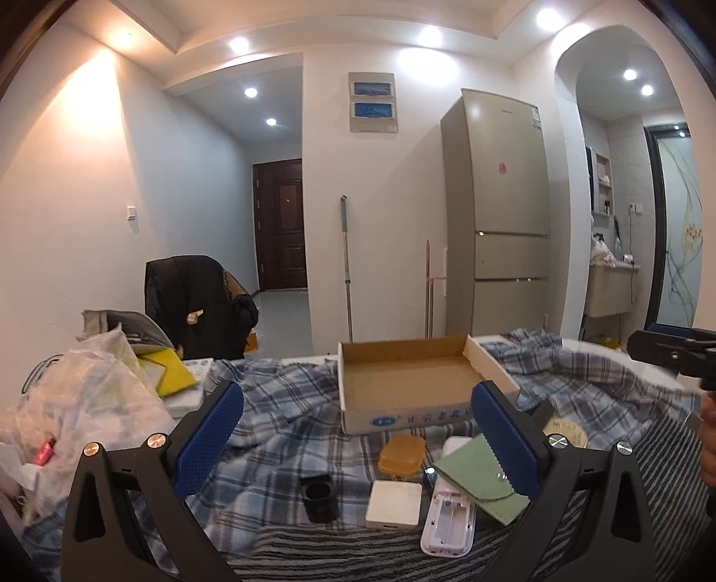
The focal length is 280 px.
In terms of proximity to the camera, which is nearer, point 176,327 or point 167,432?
point 167,432

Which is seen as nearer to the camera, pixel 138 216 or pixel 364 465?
pixel 364 465

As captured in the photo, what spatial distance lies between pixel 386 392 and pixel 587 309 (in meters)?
1.992

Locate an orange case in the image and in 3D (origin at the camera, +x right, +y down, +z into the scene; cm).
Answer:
[402,454], at (4.5, 15.5, 24.9)

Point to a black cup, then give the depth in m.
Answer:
[318,491], 0.197 m

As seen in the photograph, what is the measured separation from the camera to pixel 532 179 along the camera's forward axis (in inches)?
46.68

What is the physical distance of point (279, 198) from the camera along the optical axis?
13.305 ft

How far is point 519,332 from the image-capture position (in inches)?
21.77

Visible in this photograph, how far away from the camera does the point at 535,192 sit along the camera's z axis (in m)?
1.204

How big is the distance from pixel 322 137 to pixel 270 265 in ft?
9.949

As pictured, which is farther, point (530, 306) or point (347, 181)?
point (347, 181)

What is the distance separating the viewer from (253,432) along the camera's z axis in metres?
0.285

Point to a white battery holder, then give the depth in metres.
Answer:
[448,523], 0.155 metres

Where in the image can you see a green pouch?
[481, 481]

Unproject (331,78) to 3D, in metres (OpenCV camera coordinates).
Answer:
(-0.181, -1.557, 1.441)

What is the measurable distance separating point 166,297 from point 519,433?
153.5cm

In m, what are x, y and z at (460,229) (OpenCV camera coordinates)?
(0.594, -0.420, 1.482)

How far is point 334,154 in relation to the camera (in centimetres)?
160.0

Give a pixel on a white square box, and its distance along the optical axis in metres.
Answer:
(394, 504), 0.189 metres

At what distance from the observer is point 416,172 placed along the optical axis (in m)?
1.638

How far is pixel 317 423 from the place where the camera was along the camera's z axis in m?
0.328

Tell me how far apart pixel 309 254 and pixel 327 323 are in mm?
479
